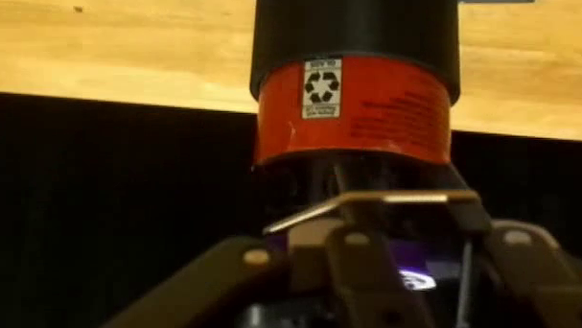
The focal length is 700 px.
point (105, 181) distance from viewpoint: 82cm
3D distance between point (124, 40) and point (547, 214): 60cm
range to point (123, 192): 81cm
distance camera to point (292, 149): 24cm
depth at point (547, 214): 84cm
straight-line distance point (521, 280) to point (272, 175): 14cm
point (272, 175) distance from lens: 25cm
